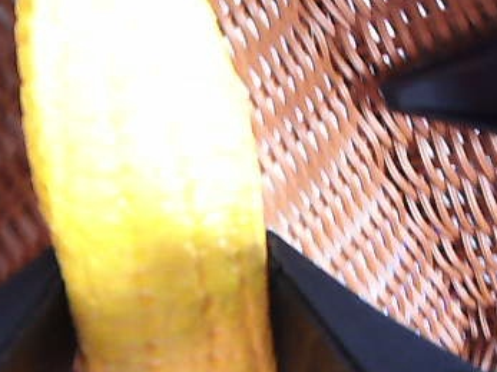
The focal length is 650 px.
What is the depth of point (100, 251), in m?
0.110
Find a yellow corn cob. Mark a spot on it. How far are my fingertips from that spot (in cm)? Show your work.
Where the fingertips would meet: at (170, 253), depth ≈ 13.3 cm
Yellow corn cob: at (139, 165), depth ≈ 10.7 cm
Forward = object depth − fingertip depth = 10.7 − 13.3 = -2.6 cm
Right of the fingertips ≈ -0.5 cm
Down from the fingertips ≈ -2.0 cm
Straight-line distance = √(forward² + right² + down²) = √((-2.6)² + (-0.5)² + (-2.0)²) = 3.3 cm
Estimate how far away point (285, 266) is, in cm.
11.7
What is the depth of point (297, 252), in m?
0.122
